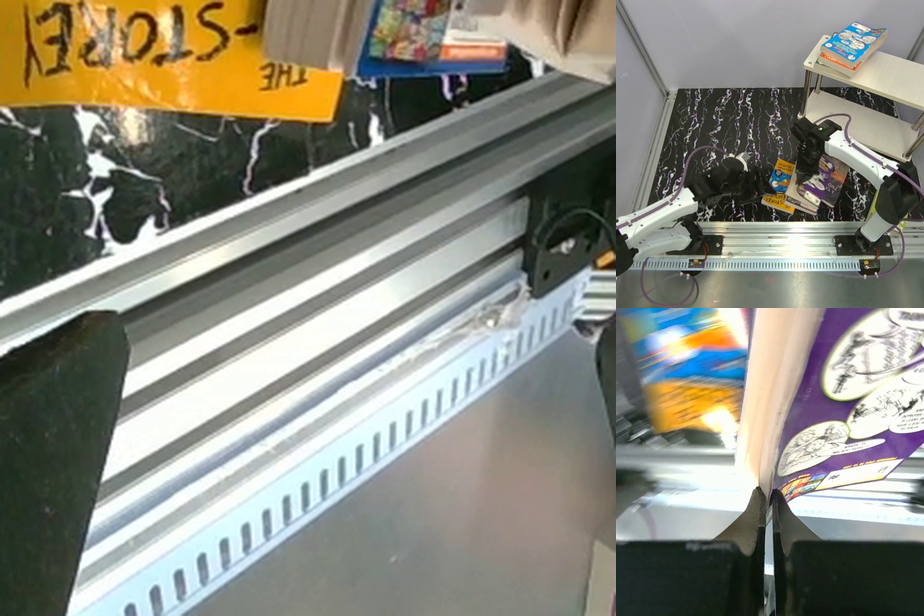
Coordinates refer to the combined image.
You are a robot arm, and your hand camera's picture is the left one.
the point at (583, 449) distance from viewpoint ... 62 cm
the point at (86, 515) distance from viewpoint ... 14 cm
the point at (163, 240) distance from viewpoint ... 28 cm
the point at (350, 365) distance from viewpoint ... 38 cm
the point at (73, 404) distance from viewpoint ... 13 cm
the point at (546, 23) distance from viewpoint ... 20 cm
